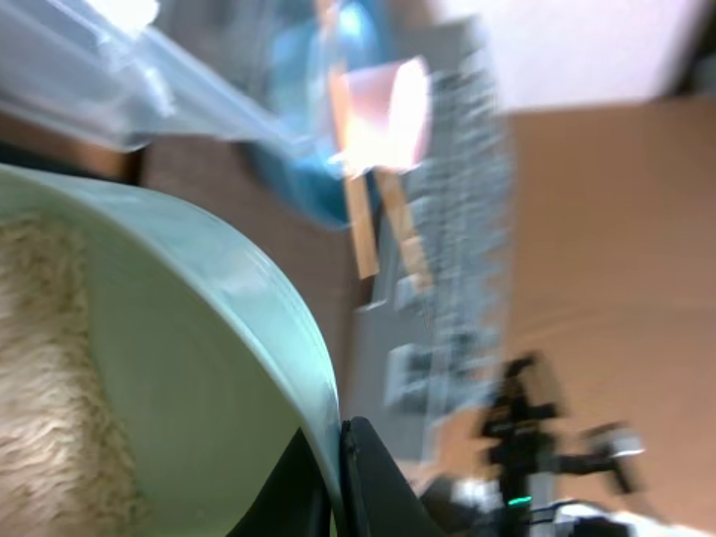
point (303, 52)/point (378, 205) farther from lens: point (378, 205)
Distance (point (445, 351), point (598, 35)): 634 mm
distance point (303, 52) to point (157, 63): 194 mm
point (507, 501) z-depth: 459 mm
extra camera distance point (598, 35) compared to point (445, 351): 313 mm
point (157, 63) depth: 125 mm
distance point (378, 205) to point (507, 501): 313 mm
